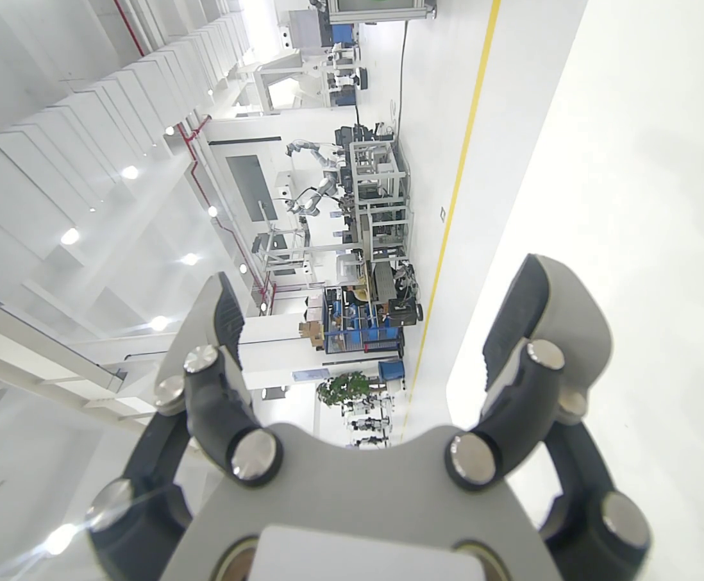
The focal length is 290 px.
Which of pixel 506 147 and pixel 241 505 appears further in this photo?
pixel 506 147

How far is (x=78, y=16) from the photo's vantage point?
117.66 inches

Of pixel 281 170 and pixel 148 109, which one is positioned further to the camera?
pixel 281 170

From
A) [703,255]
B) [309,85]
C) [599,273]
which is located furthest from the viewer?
[309,85]

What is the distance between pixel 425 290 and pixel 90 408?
18.723 feet

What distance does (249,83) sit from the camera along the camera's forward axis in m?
5.387

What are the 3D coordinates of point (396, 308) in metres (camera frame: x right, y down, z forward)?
(0.679, 0.224, 4.333)

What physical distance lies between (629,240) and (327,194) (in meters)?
4.164

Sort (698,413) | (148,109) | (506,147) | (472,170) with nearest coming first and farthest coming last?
(698,413) → (506,147) → (472,170) → (148,109)

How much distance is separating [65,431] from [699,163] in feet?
21.770

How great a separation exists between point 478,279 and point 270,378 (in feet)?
16.964

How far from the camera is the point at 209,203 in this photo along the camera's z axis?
602.9 centimetres

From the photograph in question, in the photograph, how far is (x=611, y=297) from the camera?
246 millimetres

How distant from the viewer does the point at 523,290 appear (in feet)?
0.295

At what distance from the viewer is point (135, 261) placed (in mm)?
4738

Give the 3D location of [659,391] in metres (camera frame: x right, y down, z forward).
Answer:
(0.237, 0.076, 0.220)

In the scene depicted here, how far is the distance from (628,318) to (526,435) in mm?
258

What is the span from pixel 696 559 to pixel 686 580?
0.081ft

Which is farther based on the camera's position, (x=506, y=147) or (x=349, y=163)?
(x=349, y=163)

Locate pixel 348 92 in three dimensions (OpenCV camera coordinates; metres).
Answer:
(-0.069, -3.797, 4.967)

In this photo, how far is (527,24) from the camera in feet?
3.859

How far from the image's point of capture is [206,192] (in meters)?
5.825

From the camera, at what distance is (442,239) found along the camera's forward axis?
2860mm
